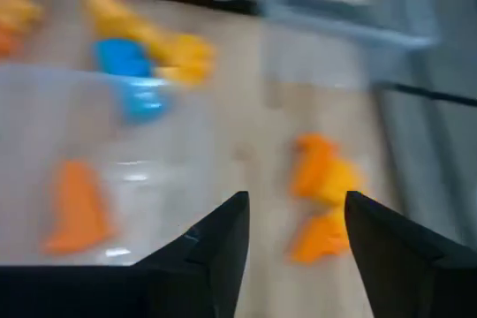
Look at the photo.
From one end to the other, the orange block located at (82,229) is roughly 10.0 cm.
